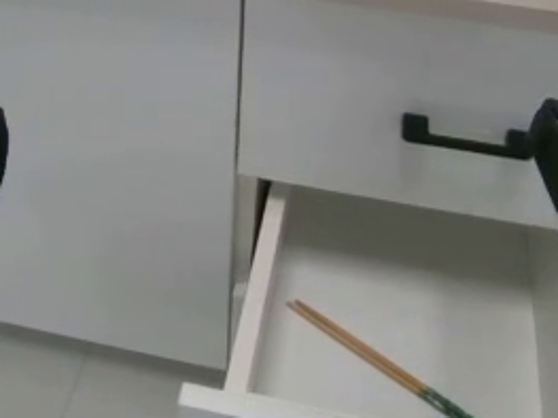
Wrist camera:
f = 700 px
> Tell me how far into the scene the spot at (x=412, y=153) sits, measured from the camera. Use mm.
600
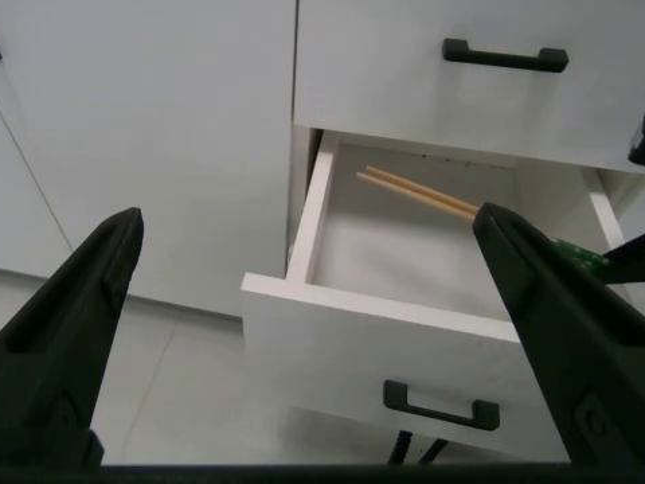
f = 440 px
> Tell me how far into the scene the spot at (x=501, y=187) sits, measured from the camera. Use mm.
723
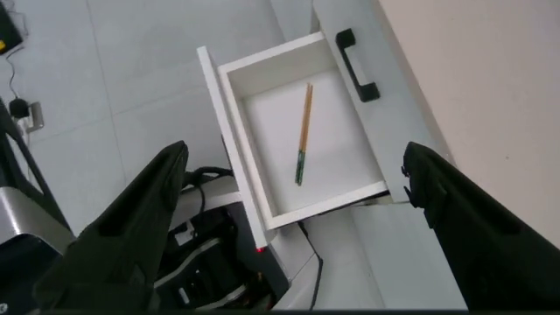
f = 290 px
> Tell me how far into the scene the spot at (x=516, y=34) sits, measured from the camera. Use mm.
230
